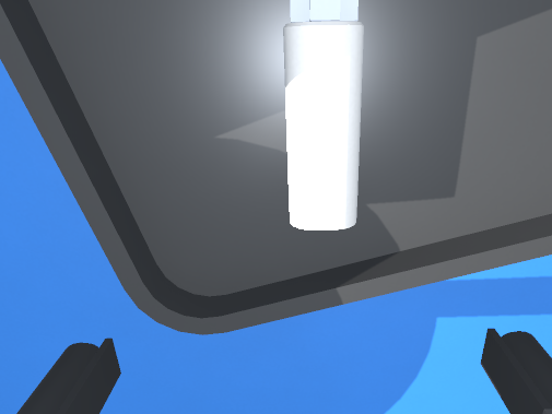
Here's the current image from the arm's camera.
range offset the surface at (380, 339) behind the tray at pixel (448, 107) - 2.8 cm
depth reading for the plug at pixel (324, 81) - 6.4 cm
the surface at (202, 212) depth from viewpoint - 8.9 cm
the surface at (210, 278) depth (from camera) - 9.6 cm
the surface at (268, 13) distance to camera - 7.2 cm
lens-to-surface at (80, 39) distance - 7.6 cm
